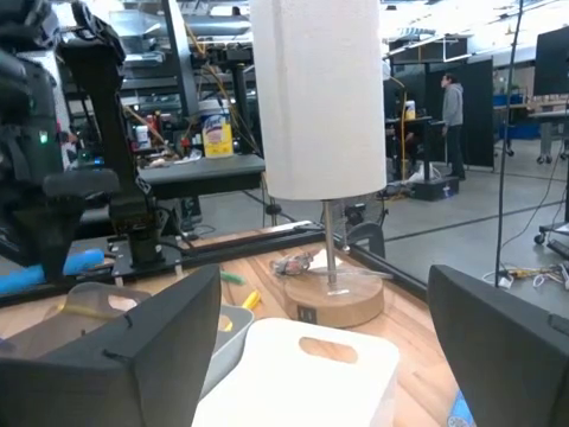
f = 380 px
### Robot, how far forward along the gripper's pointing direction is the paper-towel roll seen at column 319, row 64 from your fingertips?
Something like 12.9 inches.

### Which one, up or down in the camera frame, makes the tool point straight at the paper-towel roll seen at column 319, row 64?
It has to go up to point at the paper-towel roll seen at column 319, row 64.

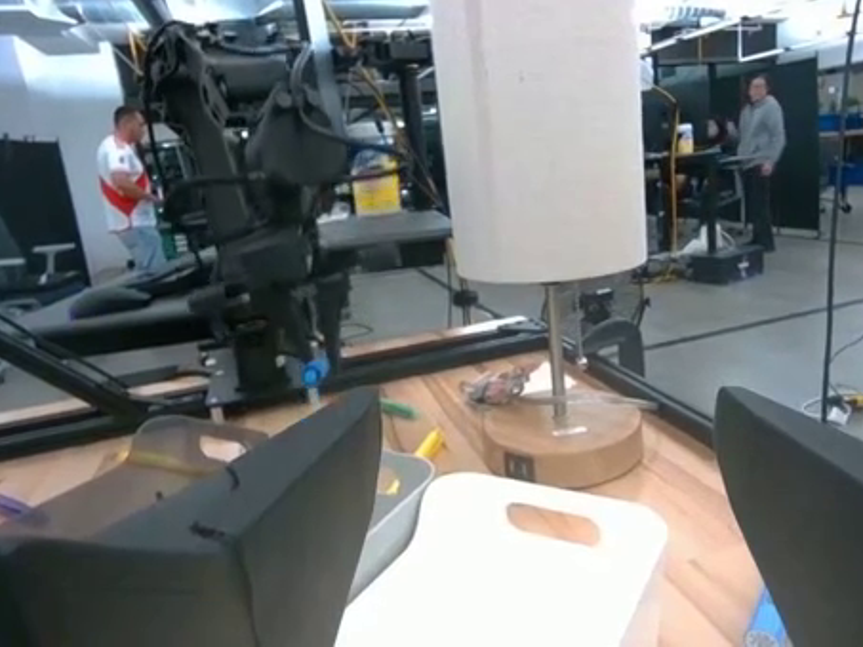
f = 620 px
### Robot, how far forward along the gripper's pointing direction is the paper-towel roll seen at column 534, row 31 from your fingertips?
Something like 13.0 inches.

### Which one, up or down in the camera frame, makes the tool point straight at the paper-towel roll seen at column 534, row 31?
It has to go up to point at the paper-towel roll seen at column 534, row 31.

